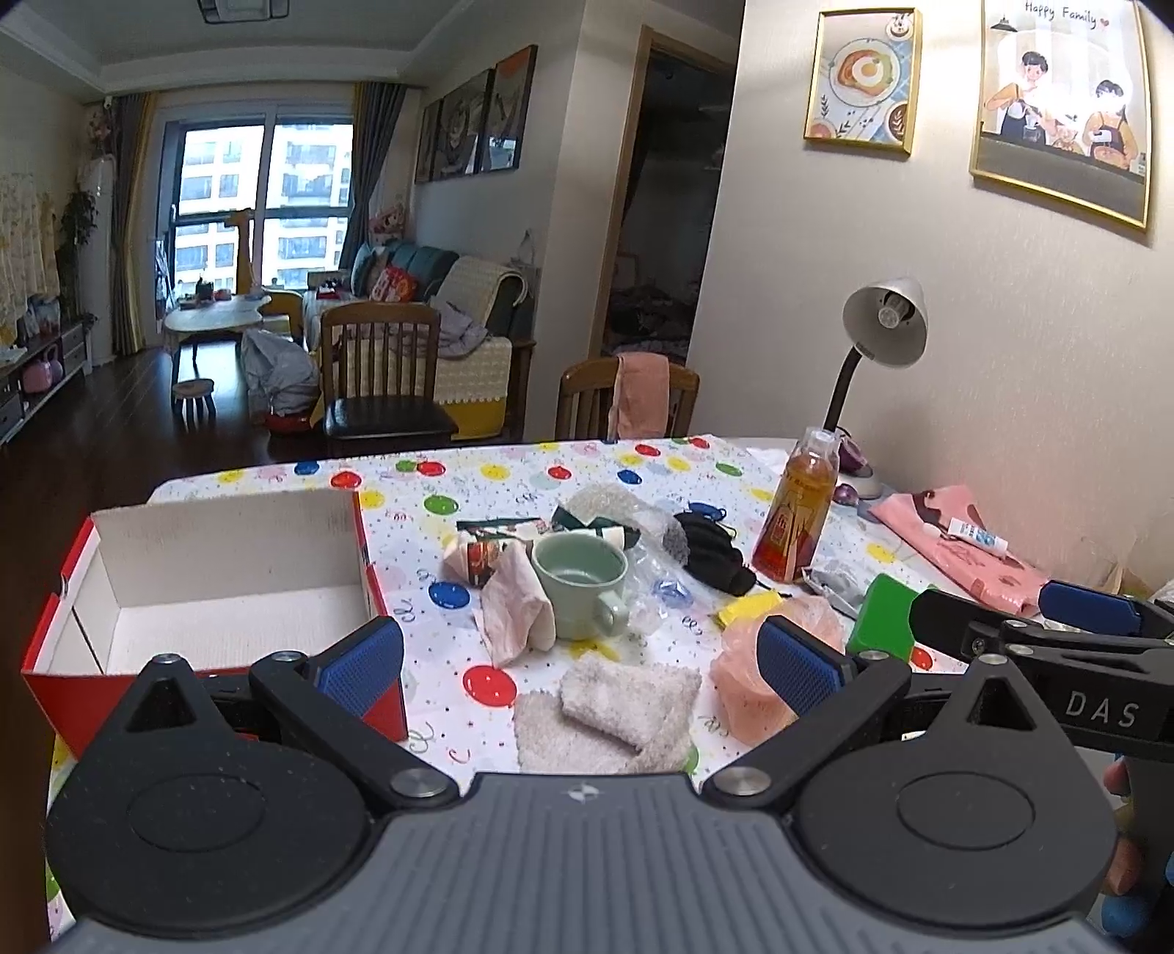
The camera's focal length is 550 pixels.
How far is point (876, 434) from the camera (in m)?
1.034
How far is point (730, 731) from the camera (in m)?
0.411
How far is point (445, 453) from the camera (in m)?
0.806
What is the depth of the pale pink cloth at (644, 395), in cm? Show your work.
Actual size: about 14.9 cm
Opposite edges: (613, 395), (668, 395)
Size in pixels = 668 - 613 = 55 px
Depth = focal length * actual size / size in pixels = 550 * 14.9 / 55 = 149.0 cm
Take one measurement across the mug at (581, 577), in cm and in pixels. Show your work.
Actual size: about 10.3 cm
Opposite edges: (575, 531), (589, 638)
Size in pixels = sqrt((589 - 575)^2 + (638 - 531)^2) = 108 px
